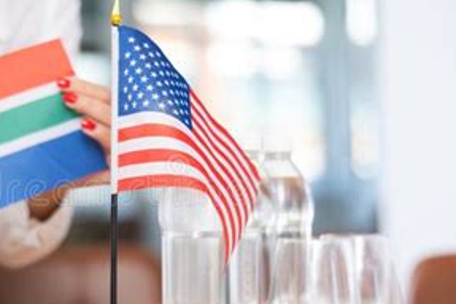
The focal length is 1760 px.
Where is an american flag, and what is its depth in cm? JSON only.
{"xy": [173, 136], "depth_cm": 132.4}
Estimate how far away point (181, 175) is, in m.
1.330
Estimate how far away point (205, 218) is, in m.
1.368
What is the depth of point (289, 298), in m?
1.360
